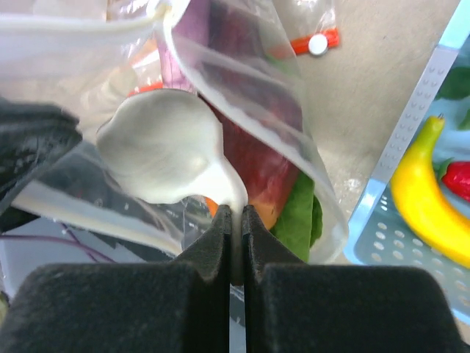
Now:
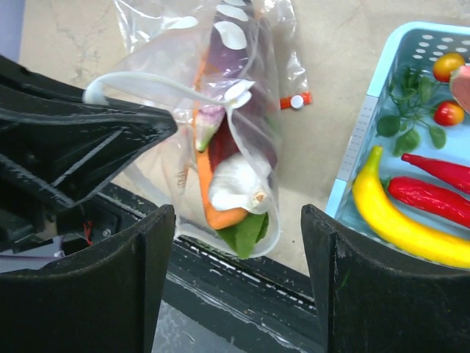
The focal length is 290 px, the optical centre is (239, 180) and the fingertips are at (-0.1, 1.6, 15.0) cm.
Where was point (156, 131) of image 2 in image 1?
[33, 149]
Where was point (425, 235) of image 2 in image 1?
out of view
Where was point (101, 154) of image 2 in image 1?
out of view
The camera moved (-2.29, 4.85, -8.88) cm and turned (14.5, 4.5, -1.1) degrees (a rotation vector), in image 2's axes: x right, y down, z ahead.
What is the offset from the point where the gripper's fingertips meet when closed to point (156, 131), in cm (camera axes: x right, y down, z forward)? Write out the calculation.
Same point in image 1: (33, 149)
Lens distortion: small
Without the rotation = (33, 149) rotated by (-14.5, -4.5, 1.1) degrees = (-4, 219)
Shift in x = -4 − 156 = -160 px
Pixels from centre = -4 − 239 = -243 px
Depth = (focal length × move right − pixels from centre × move ahead) ÷ shift = (290 × (-2.29) − (-243) × (-8.88)) ÷ (-160) = (-664.1 − 2157.84) ÷ (-160) = -2821.94 ÷ (-160) = 17.6 cm
Right of the camera = (x − centre x) × depth ÷ focal length = (156 − 239) × 17.6 ÷ 290 = -5.0 cm
Down from the camera = (y − centre y) × depth ÷ focal length = (131 − 180) × 17.6 ÷ 290 = -3.0 cm
From the fingertips = (right, down, depth) − fingertips = (-5.0, -3.0, 17.6) − (-0.1, 1.6, 15.0) = (-4.9, -4.6, 2.6) cm
Would the fingertips close on that exact spot? no
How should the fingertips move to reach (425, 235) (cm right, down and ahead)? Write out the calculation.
Same point in image 1: out of view, so can't triangulate
Depth by eye ≈ 28.8 cm
Right of the camera ≈ 18.7 cm
Down from the camera ≈ 5.6 cm
From the fingertips = (right, down, depth) − fingertips = (18.7, 5.6, 28.8) − (-0.1, 1.6, 15.0) = (18.8, 4.0, 13.8) cm
Would the fingertips close on that exact spot? no
